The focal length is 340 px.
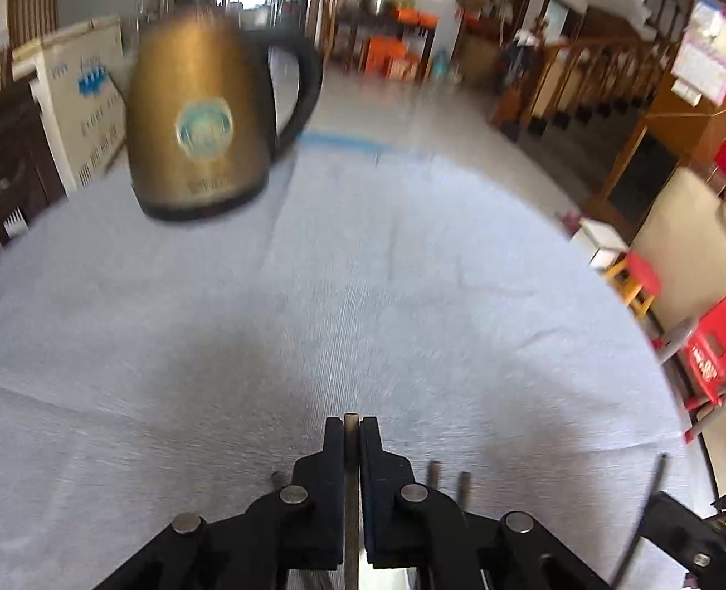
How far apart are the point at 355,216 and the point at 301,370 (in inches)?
7.11

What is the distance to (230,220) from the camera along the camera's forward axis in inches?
12.32

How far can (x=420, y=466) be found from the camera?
19.4 cm

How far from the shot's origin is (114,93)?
136.1cm

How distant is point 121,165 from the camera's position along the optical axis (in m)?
0.375

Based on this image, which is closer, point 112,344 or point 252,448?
point 252,448

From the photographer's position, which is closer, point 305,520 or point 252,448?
point 305,520

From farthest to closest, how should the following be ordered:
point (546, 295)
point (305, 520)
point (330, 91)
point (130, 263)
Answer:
point (330, 91), point (546, 295), point (130, 263), point (305, 520)

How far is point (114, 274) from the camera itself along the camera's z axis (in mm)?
249

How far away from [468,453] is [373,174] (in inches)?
13.06

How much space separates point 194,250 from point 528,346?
1.011ft

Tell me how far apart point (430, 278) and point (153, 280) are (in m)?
0.243

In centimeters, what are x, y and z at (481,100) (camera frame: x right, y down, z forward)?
(139.9, -234.5, 340.9)

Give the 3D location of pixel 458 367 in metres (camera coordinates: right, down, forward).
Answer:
(0.072, 0.054, 0.246)

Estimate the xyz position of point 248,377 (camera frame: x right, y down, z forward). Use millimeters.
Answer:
(-76, 54, 213)

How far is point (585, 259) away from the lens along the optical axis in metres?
0.395

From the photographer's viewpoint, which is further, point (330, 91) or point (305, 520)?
point (330, 91)

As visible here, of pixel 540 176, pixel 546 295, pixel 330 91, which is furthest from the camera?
pixel 330 91

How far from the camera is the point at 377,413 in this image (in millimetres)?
213

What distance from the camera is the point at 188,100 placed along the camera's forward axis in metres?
0.240

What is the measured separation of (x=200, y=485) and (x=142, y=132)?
0.307 meters

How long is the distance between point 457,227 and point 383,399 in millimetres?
224

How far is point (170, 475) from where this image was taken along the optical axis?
6.31 inches
